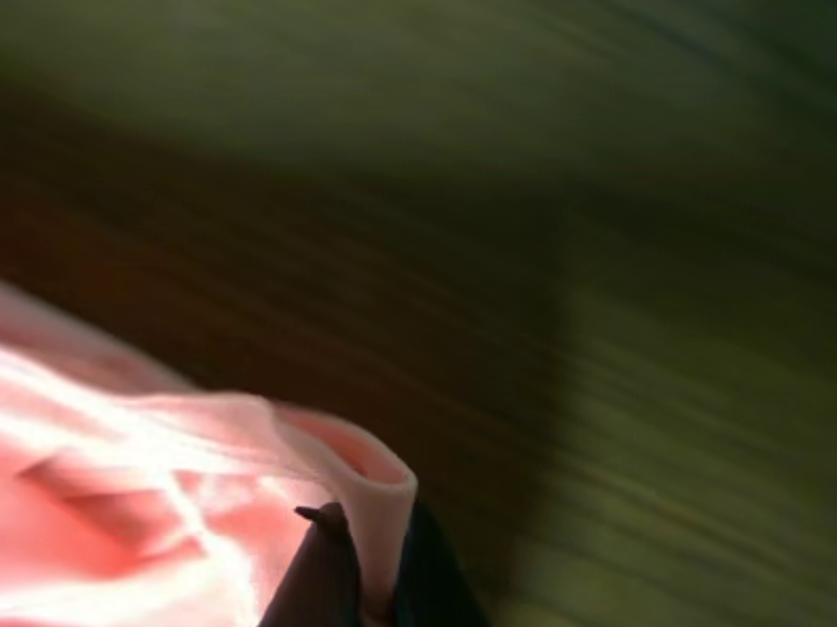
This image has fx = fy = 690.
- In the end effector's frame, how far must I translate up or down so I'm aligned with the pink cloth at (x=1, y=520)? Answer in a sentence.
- The gripper should go 3.9 centimetres down.
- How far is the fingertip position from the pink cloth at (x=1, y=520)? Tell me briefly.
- approx 10.7 centimetres
